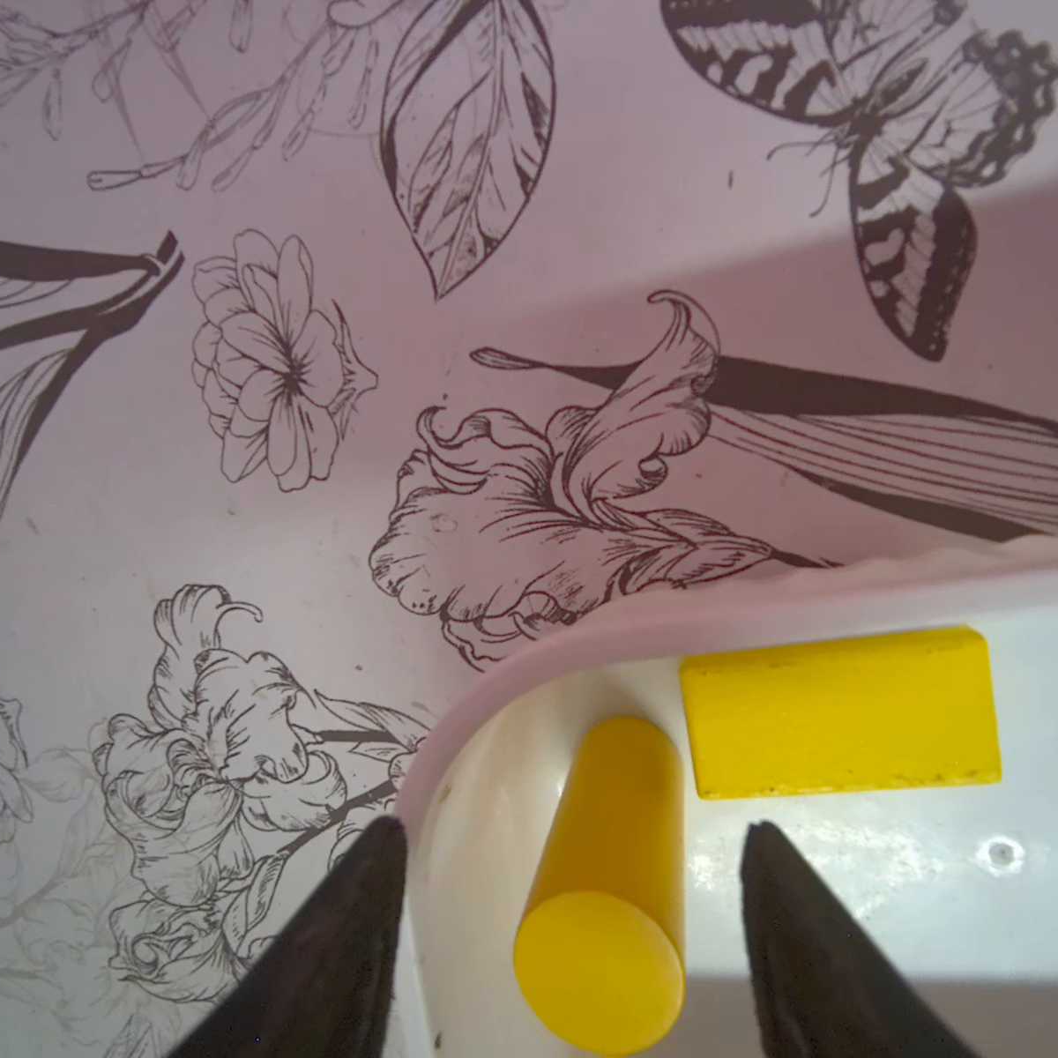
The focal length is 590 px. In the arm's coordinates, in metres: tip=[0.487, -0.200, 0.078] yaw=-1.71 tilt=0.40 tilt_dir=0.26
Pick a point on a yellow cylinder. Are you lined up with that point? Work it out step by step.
Yellow cylinder: pixel (598, 949)
Going straight down, the gripper lands at: (613, 714)
Error right in the image ≈ 0.002 m
Error up in the image ≈ -0.018 m
Image right, in the arm's axes = (cos(yaw), sin(yaw)) = (cos(-1.71), sin(-1.71)) = (-0.139, -0.990)
Image up, in the arm's axes = (-sin(yaw), cos(yaw)) = (0.990, -0.139)
Move = error right × image right + error up × image up = 0.002 × (-0.139, -0.990) + (-0.018) × (0.990, -0.139) = (-0.018, 0.001) m
Target = tip + move = (0.487, -0.200) + (-0.018, 0.001) = (0.469, -0.199) m
Distance to move = √((-0.018)² + 0.001²) = 0.018 m
Lined up (within 0.02 m)? 0.018 < 0.02, so yes
